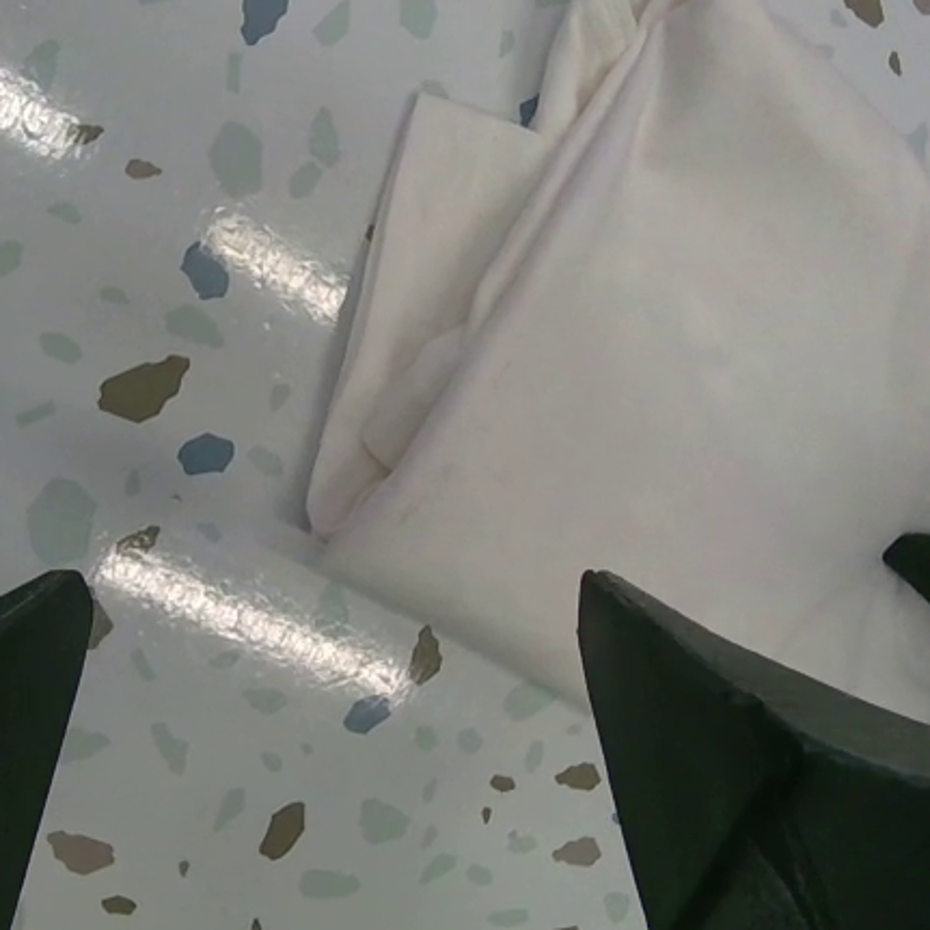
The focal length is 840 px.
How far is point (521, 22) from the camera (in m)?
0.25
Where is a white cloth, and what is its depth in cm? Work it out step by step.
Pixel: (680, 342)
Edge pixels: (546, 681), (842, 83)
Size in the image = sqrt((842 - 546)^2 + (681 - 83)^2) = 667 px
Actual size: about 20.4 cm
Distance from the camera = focal length * actual size / size in the image = 840 * 20.4 / 667 = 25.7 cm
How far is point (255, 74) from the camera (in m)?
0.23
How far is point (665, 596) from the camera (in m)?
0.28
